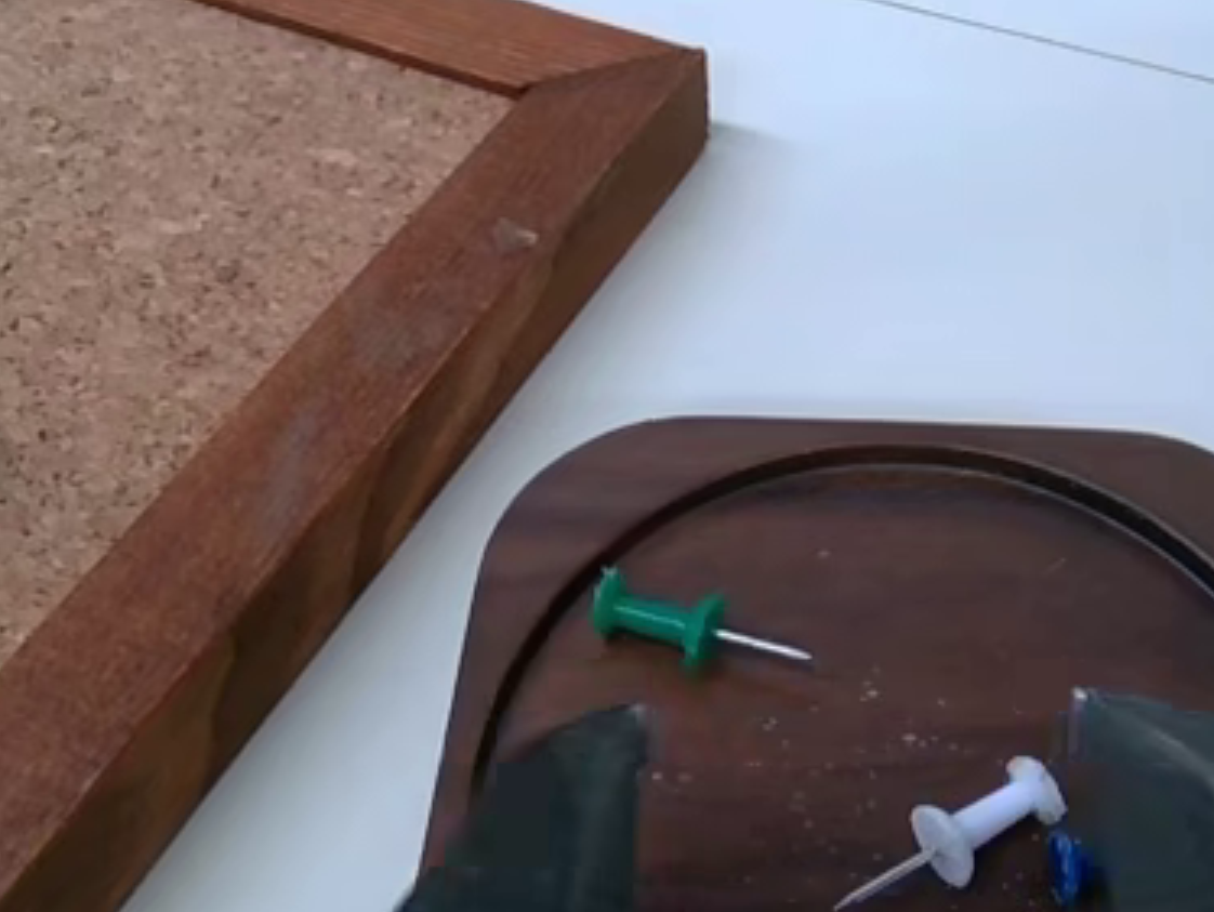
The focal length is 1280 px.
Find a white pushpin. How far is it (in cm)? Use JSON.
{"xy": [946, 835], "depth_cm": 11.6}
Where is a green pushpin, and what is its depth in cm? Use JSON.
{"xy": [696, 631], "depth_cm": 12.7}
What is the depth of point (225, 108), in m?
0.172
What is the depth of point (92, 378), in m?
0.147
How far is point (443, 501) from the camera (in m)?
0.149
